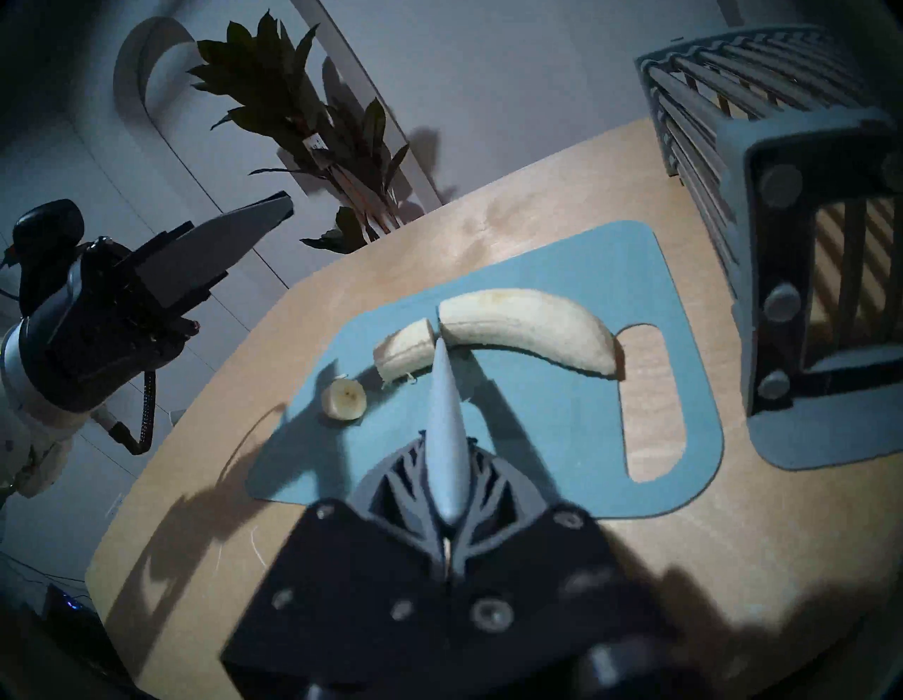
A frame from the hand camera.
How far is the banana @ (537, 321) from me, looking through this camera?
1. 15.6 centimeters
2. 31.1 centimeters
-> 1.
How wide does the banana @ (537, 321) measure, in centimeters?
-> 2.9 centimeters.
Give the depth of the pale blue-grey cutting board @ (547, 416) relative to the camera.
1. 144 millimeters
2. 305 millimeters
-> 1.
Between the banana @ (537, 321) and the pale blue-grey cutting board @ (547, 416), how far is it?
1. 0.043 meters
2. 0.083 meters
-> 1.
